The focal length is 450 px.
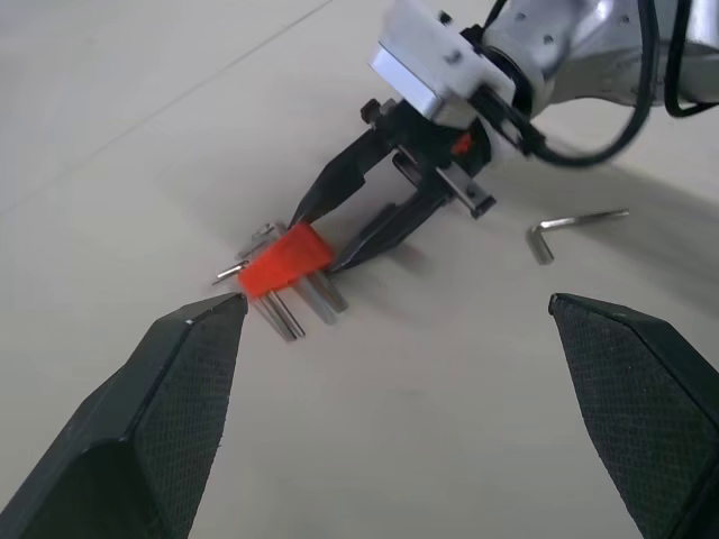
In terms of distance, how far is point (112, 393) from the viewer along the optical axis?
6.1 centimetres

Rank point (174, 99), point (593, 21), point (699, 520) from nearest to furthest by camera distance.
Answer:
1. point (699, 520)
2. point (593, 21)
3. point (174, 99)

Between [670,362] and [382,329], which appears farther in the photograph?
[382,329]

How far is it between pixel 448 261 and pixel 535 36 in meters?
0.116

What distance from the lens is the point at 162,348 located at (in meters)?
0.069

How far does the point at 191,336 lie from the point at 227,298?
0.81 inches

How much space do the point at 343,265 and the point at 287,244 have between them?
0.108 ft

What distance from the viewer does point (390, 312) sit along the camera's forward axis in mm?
224

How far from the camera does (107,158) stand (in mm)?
284

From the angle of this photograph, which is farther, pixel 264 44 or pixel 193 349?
pixel 264 44

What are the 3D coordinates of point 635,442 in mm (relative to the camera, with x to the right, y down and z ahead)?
(45, 29, 73)

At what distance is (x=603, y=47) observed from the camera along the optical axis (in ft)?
0.653

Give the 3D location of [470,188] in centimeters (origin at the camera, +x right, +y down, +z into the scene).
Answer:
(4.9, -3.8, 20.7)

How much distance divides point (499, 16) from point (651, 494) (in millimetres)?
220

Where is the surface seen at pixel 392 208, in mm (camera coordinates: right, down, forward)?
(14, -31, 224)

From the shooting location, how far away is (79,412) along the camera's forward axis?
0.199 ft

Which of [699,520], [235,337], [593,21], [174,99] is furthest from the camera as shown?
[174,99]

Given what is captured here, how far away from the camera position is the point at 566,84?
8.59 inches

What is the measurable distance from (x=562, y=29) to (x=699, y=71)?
2.35 inches

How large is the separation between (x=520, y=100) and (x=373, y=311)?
126 mm

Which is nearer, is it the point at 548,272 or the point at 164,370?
the point at 164,370

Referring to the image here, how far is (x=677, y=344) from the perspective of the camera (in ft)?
0.233

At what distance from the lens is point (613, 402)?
7.9cm
